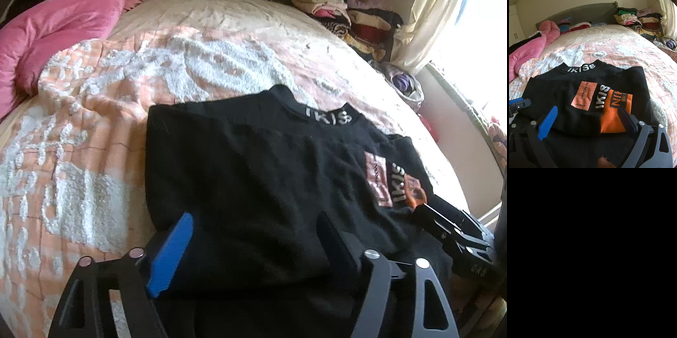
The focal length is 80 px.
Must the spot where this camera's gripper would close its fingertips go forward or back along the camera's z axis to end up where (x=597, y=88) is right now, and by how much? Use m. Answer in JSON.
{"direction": "forward", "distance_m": 0.047}

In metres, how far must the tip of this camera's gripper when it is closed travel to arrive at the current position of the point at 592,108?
0.027

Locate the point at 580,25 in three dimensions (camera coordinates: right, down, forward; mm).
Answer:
(-222, -1169, 1252)

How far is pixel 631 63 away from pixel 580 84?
0.190m

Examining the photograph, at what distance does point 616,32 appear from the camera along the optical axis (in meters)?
0.664

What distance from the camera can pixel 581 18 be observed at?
1.278 meters

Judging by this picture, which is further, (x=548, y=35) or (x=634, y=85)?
(x=548, y=35)

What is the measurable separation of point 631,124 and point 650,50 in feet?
1.425

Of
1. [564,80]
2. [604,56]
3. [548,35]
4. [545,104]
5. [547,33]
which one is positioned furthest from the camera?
[547,33]

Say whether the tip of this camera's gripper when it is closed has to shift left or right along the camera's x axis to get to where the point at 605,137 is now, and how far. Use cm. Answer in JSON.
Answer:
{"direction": "right", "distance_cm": 3.0}

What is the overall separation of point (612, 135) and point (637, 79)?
131 millimetres

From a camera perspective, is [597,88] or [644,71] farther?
[644,71]

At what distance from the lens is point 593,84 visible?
185 mm

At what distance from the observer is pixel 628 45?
38.7 centimetres

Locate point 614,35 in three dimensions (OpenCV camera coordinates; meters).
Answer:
(0.198, -0.437, 0.598)

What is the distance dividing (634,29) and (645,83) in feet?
4.466

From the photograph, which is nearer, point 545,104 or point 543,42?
point 545,104

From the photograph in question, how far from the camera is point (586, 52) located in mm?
364

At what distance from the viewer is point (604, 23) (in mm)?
1311

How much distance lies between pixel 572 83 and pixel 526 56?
565 mm

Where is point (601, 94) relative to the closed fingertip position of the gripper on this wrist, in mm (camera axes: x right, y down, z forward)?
(25, -16, 32)

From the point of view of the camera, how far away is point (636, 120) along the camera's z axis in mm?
74

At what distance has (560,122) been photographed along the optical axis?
0.416ft

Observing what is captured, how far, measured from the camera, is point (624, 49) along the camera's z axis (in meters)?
0.339

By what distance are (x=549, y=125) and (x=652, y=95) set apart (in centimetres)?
20.8

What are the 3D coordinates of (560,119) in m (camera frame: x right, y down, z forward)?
(-0.061, 0.068, 0.131)

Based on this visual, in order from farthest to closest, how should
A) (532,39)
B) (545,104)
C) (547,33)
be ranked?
1. (547,33)
2. (532,39)
3. (545,104)
